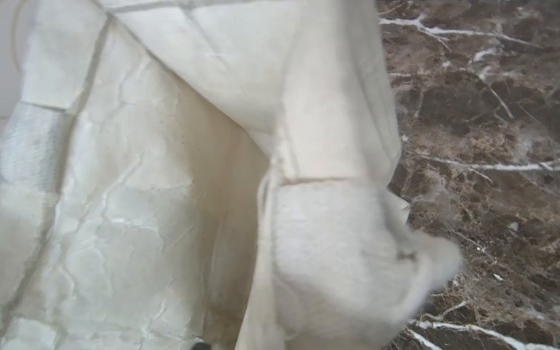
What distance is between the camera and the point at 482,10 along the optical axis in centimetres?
37.4

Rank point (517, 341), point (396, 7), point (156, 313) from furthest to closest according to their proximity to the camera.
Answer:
point (396, 7), point (517, 341), point (156, 313)

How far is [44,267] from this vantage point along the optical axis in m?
0.14

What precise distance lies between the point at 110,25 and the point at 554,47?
0.44 metres

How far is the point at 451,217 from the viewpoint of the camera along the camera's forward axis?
0.29 m

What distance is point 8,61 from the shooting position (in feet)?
0.65

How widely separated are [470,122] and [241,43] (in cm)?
31.4

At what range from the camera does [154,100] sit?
0.493ft

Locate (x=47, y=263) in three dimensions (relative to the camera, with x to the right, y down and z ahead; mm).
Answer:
(-119, 43, 137)

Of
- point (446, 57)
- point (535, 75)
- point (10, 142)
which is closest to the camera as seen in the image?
point (10, 142)

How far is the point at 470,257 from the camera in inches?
10.63

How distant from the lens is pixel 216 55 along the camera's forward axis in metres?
0.13

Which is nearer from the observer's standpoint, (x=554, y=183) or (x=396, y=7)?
(x=554, y=183)

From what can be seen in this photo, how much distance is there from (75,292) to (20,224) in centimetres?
4.1

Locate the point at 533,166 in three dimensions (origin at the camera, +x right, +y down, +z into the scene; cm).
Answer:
(25.9, -0.7, 28.5)

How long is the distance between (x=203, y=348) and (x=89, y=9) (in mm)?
143

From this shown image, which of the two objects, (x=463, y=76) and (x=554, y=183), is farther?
(x=463, y=76)

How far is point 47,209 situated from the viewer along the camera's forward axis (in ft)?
0.45

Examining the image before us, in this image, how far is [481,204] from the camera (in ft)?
0.94

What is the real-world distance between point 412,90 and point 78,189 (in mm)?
367

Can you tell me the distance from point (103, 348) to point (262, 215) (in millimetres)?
141

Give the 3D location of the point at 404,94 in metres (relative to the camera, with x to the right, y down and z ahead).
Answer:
(0.160, -0.094, 0.365)

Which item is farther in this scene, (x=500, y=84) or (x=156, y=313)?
(x=500, y=84)
